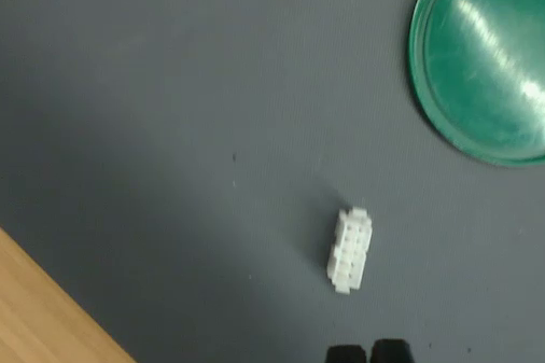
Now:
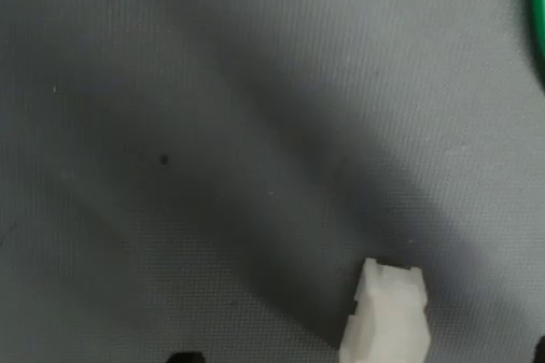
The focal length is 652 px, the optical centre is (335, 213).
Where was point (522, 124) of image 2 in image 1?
[412, 132]
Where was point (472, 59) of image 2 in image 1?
[385, 101]
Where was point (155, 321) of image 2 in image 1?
[224, 249]
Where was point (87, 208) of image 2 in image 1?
[193, 182]
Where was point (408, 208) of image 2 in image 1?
[360, 178]
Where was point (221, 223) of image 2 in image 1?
[262, 189]
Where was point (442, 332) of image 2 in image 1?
[382, 252]
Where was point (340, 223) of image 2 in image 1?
[325, 188]
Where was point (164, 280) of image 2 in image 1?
[230, 224]
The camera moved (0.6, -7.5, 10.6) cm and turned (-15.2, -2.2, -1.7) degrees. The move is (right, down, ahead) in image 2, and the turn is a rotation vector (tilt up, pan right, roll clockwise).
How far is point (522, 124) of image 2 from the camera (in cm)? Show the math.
In image 1: (412, 132)
Lens distortion: small
Without the rotation = (412, 132) rotated by (15.2, 2.2, 1.7) degrees = (449, -52)
Shift in y = -52 - 124 = -176 px
Pixels from centre = -52 - 213 = -265 px
Depth = (focal length * move down - pixels from centre * move ahead) / shift = (652 * (-7.5) - (-265) * 10.6) / (-176) = (-4890 - (-2809)) / (-176) = -2081 / (-176) = 11.8 cm
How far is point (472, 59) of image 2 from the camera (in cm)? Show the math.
In image 1: (385, 101)
Lens distortion: small
Without the rotation = (385, 101) rotated by (15.2, 2.2, 1.7) degrees = (422, -89)
Shift in y = -89 - 59 = -148 px
Pixels from centre = -89 - 213 = -302 px
Depth = (focal length * move down - pixels from centre * move ahead) / shift = (652 * (-7.5) - (-302) * 10.6) / (-148) = (-4890 - (-3201.2)) / (-148) = -1688.8 / (-148) = 11.4 cm
